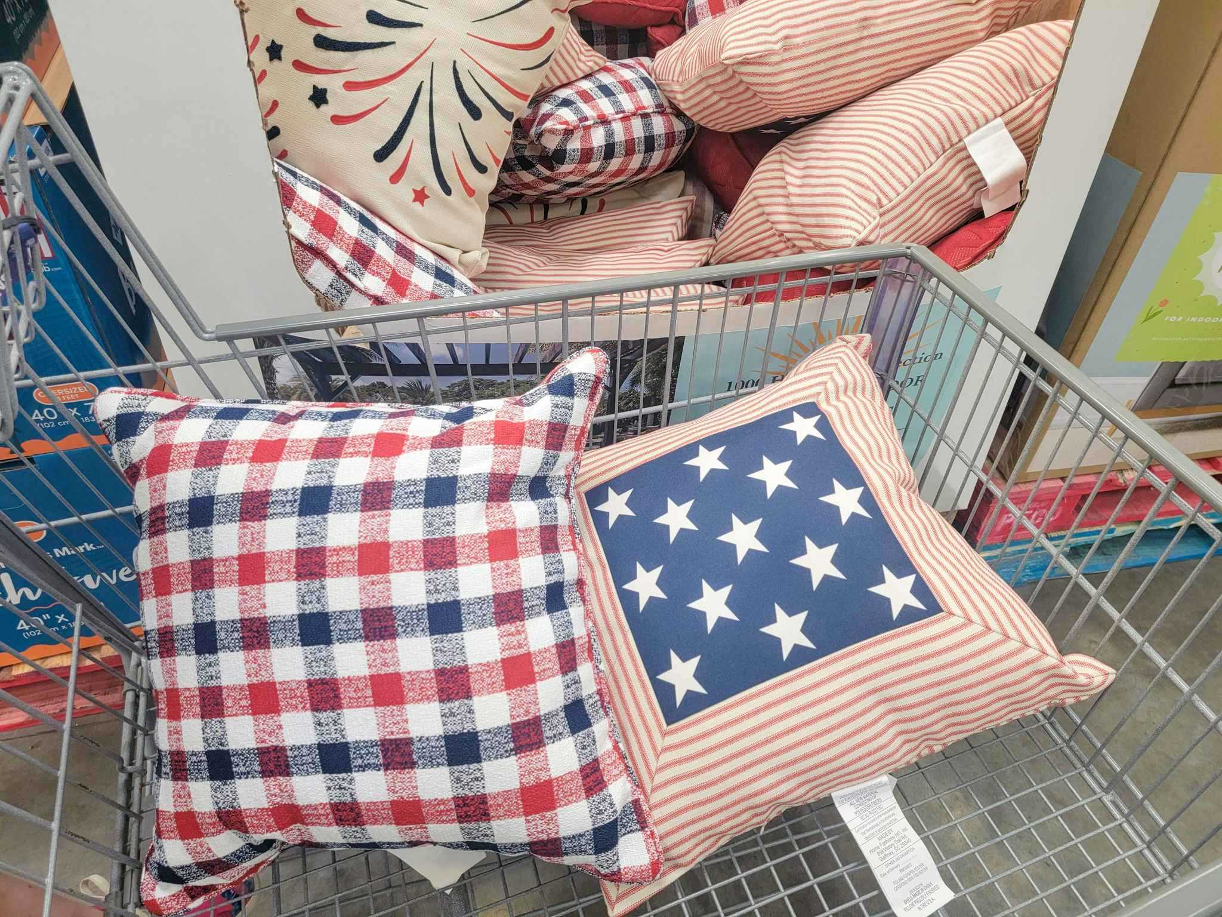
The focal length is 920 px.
For this photo, is the white fabric tag near (997, 165) or the solid red pillow near (728, 160) closer to the camera? Format: JSON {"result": "white fabric tag"}
In the real world, how wide is the white fabric tag near (997, 165), in cm? Format: JSON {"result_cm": 5.3}
Check whether the width of the ticking stripe pillow near (898, 153) is under 20 centimeters. Format: JSON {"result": false}
Quick one: depth of the ticking stripe pillow near (898, 153), in cm? Format: JSON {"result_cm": 98.8}
I need the actual distance from the ticking stripe pillow near (898, 153) to the red white blue plaid pillow near (593, 136), not the on-screen one. Report lengths in cm. Format: JSON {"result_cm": 35.8}
